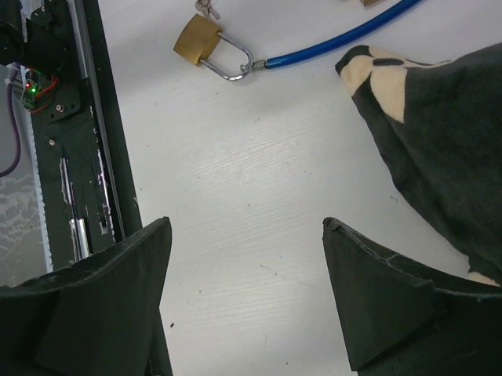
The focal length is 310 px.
Depth estimate for the open-shackled padlock, please. Report lengths in centimeters.
Answer: Roughly 38.8 cm.
Would the open-shackled padlock go between two walls 9 cm apart?
Answer: Yes
